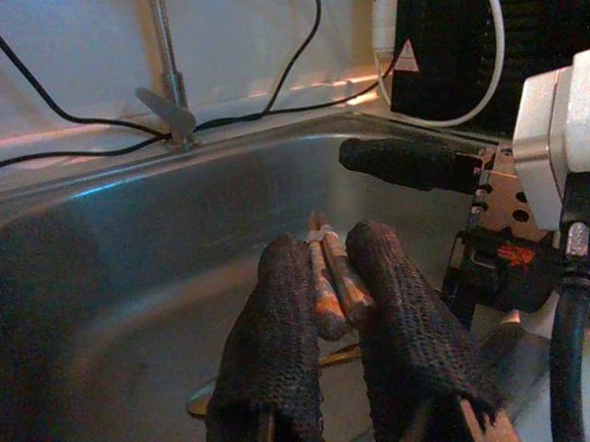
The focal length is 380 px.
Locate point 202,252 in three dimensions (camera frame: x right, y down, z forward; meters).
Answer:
(-0.123, 0.037, 0.483)

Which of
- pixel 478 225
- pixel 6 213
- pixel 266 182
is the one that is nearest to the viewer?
pixel 478 225

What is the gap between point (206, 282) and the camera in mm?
494

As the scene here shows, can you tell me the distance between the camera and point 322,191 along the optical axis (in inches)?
21.18

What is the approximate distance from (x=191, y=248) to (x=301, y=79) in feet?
1.10

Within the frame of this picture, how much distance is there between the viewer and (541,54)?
398 millimetres

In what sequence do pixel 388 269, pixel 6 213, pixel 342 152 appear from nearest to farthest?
pixel 388 269 → pixel 342 152 → pixel 6 213

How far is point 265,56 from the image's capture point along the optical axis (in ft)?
1.83

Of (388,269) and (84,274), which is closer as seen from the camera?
(388,269)

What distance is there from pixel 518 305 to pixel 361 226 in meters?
0.12

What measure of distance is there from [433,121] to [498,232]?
0.39m

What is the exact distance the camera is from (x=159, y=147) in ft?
1.54

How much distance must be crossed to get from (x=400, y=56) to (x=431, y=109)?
3.48 inches

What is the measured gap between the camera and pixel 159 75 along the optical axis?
461mm

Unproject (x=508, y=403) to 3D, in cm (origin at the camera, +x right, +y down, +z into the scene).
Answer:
(8.6, 7.3, 15.2)

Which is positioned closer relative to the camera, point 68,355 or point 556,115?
point 556,115

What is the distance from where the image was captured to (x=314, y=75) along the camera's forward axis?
2.046ft

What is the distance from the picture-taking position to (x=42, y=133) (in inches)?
16.60

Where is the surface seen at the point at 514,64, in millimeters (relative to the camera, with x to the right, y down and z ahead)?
(247, -182, 418)

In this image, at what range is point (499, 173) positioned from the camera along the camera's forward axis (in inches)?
6.60

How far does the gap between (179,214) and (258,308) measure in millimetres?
399

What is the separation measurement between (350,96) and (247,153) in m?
0.27
